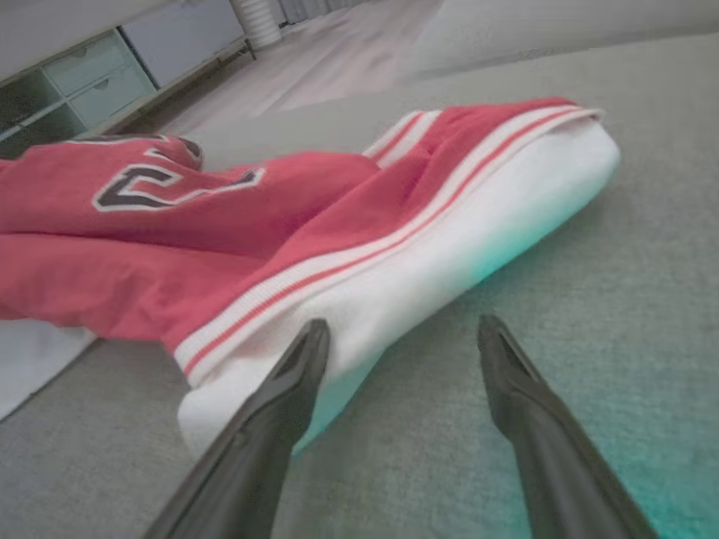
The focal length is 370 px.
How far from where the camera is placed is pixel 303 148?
10.11 inches

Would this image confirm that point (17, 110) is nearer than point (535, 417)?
No

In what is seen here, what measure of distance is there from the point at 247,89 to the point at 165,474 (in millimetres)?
2445

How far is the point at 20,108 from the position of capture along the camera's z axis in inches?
67.04

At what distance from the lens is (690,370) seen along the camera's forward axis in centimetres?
8.3

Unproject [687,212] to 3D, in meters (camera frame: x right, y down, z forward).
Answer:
(0.110, -0.020, 0.114)

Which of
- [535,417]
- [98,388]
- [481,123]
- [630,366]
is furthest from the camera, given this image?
[98,388]

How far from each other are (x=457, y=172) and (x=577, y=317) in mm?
66

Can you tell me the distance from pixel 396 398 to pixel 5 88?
228.3 cm

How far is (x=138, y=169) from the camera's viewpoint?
0.16 meters

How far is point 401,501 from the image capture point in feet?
0.29

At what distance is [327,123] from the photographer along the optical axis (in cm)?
28.5

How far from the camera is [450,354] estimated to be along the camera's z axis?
110 mm

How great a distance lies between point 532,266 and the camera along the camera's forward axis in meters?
0.12

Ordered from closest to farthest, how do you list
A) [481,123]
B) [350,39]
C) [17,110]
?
[481,123], [17,110], [350,39]

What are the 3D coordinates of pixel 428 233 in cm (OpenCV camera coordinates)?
(2.3, -1.2, 12.3)

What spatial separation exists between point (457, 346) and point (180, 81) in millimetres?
2659

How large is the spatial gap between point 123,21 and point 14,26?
0.48 m

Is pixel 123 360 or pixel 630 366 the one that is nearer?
pixel 630 366

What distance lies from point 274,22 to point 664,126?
349.8 centimetres

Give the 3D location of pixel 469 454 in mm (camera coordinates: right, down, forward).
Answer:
(28, 48, 90)

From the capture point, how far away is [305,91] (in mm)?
1834
